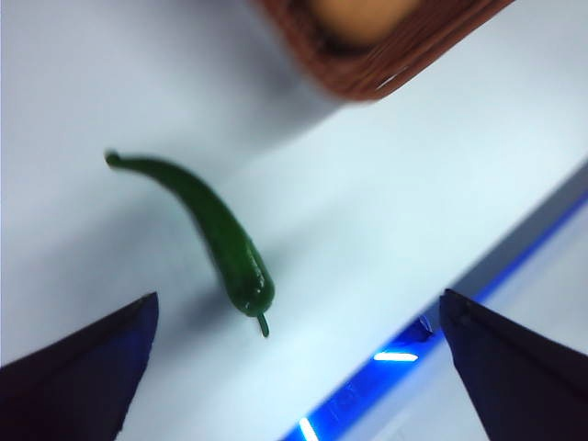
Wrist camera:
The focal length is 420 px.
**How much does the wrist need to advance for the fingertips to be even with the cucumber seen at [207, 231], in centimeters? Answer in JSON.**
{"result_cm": 15.2}

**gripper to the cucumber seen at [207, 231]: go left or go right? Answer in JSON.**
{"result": "left"}

